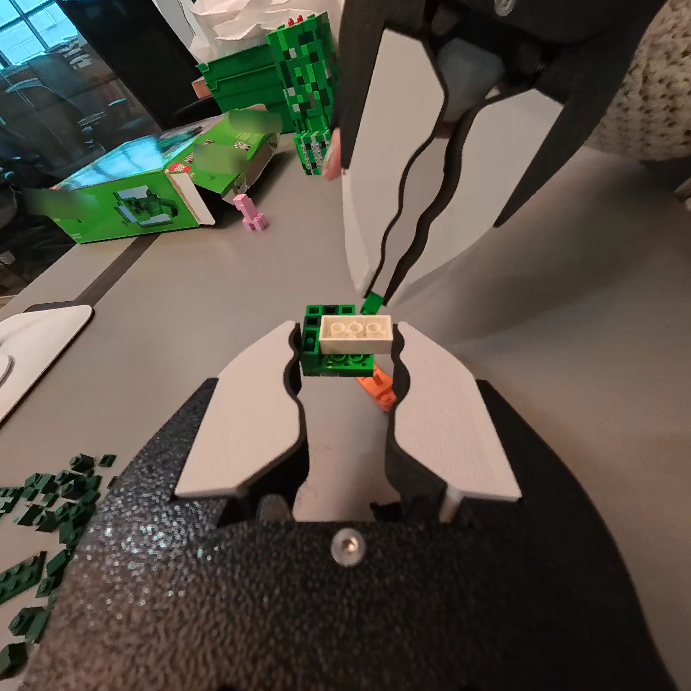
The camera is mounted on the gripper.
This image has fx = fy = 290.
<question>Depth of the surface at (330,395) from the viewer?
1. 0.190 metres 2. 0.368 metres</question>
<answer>1</answer>
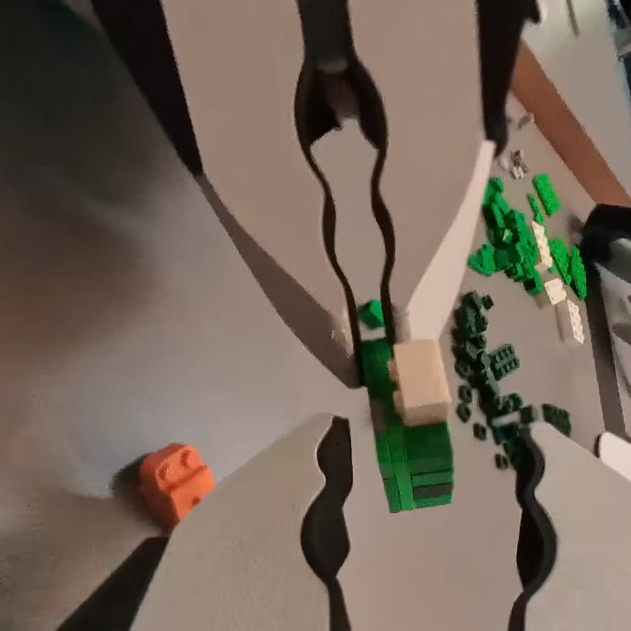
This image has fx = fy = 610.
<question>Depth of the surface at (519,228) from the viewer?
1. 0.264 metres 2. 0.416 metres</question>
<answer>2</answer>
